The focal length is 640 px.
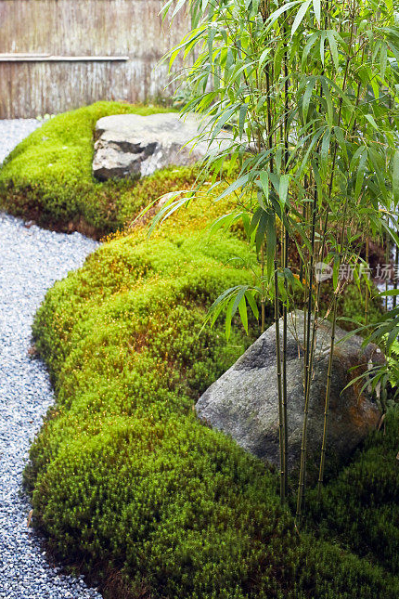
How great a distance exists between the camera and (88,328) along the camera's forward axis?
3844 millimetres

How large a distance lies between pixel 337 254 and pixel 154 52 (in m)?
6.28

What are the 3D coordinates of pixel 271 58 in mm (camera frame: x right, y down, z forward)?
(233, -783, 2033)

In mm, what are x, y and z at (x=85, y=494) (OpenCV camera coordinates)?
(-484, 829, 2768)

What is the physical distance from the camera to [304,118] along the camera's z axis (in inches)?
70.2

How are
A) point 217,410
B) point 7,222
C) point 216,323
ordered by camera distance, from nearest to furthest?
point 217,410 < point 216,323 < point 7,222

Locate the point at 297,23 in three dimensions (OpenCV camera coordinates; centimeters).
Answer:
(25, -71, 161)

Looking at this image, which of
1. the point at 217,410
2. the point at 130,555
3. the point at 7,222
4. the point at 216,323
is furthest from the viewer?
the point at 7,222

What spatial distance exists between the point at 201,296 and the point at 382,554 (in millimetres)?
1783

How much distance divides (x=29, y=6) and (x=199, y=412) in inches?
250

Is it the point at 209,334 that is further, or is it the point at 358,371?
the point at 209,334

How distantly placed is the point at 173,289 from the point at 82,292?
2.47 feet

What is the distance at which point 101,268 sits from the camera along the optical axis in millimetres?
4363

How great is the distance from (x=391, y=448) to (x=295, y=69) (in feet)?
5.65

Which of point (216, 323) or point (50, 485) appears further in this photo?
point (216, 323)

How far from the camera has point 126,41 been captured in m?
7.64

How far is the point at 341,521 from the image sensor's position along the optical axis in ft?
8.35

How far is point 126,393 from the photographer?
3.23 m

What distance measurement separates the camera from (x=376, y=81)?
80.0 inches

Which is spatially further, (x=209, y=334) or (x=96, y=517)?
(x=209, y=334)

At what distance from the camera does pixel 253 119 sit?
2.20m

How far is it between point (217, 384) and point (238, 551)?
0.91 m

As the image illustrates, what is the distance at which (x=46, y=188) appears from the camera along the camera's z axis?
560 centimetres
